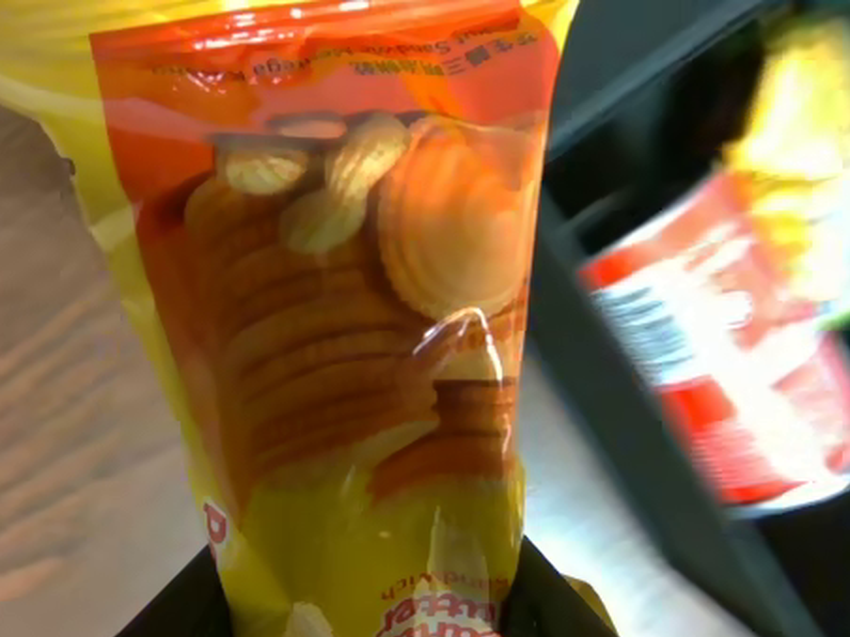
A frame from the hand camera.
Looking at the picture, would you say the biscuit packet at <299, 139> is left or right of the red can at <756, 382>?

left

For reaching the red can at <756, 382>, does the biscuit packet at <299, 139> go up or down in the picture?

down

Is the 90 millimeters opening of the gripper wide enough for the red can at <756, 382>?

yes

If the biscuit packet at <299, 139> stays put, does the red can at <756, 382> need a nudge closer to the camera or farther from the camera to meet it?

closer

